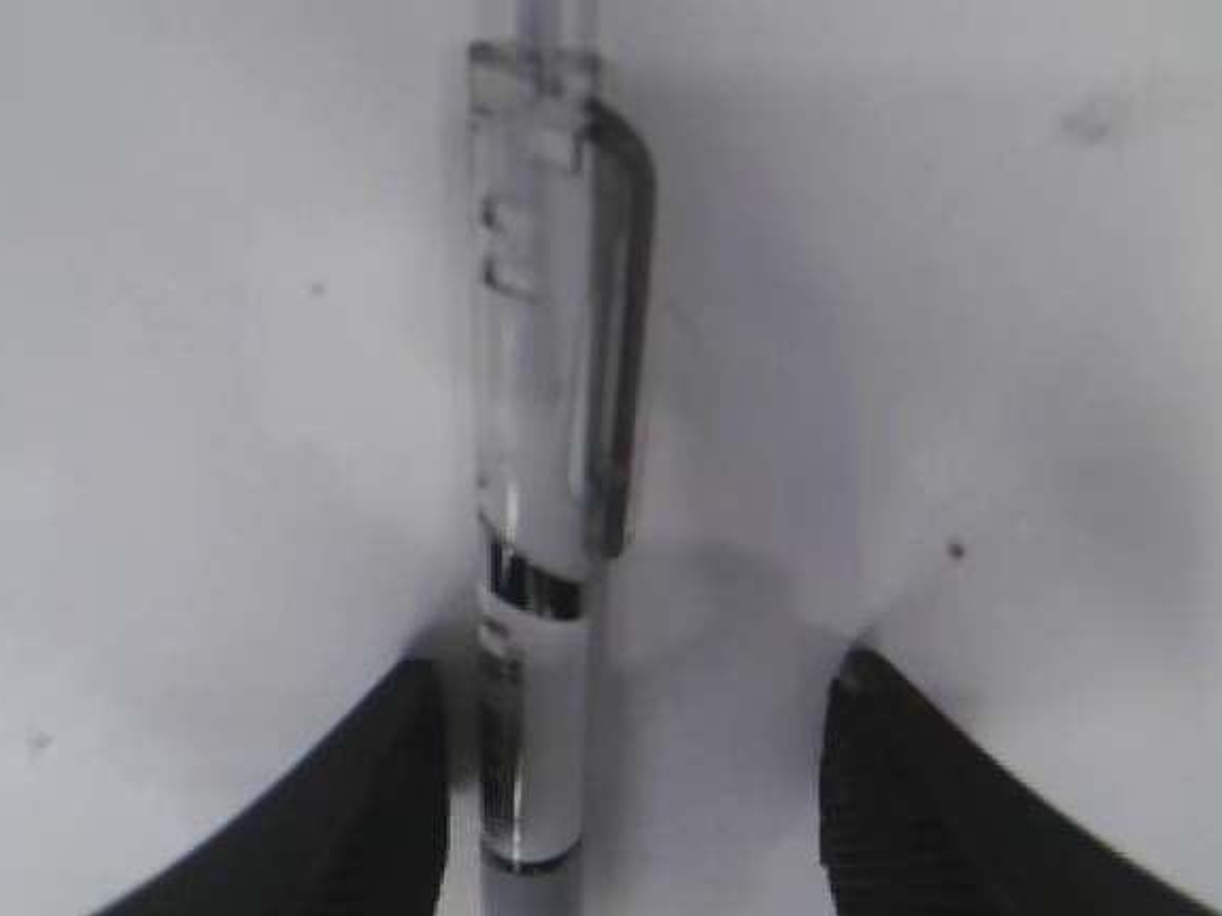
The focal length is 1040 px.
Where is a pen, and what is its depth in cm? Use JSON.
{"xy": [540, 534], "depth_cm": 9.9}
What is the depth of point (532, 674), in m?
0.106
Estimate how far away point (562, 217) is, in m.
0.087
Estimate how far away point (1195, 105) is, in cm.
9.1
